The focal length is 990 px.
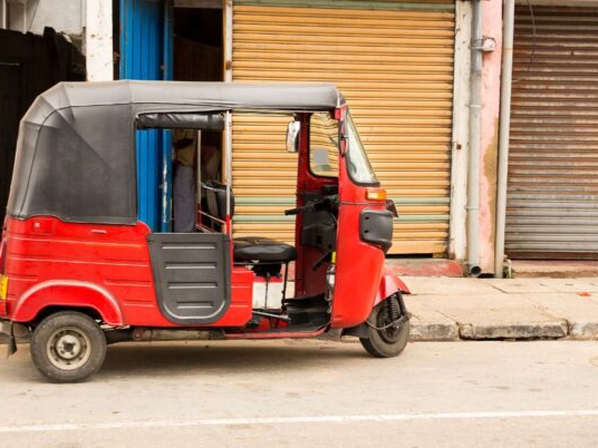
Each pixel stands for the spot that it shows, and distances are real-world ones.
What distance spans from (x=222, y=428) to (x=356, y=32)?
6.91m

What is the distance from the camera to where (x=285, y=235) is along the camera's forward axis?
1109 cm

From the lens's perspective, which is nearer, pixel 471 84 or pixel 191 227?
pixel 191 227

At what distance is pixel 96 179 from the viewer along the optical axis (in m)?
6.76

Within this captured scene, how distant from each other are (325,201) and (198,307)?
4.53 feet

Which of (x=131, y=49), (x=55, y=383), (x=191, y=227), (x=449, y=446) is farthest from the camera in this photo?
(x=131, y=49)

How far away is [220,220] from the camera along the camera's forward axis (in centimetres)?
710

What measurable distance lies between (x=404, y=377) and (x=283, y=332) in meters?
0.93

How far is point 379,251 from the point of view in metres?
7.39

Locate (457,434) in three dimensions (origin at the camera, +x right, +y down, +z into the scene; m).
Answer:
(0.89, 1.18, 5.59)

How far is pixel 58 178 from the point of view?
672 centimetres

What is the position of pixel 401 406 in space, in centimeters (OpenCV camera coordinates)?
(64, 114, 624)

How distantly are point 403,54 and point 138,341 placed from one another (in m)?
5.08

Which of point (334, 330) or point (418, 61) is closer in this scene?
point (334, 330)

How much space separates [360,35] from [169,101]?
519 cm

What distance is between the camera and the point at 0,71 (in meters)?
14.4

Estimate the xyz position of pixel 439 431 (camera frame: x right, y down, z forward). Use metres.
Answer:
(0.79, 1.17, 5.63)

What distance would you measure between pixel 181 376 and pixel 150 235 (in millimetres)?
1062

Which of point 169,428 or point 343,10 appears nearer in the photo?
point 169,428

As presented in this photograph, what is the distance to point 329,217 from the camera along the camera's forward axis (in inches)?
303

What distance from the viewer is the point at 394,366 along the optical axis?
298 inches

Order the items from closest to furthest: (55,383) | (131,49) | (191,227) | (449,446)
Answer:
(449,446) → (55,383) → (191,227) → (131,49)

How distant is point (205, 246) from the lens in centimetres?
692
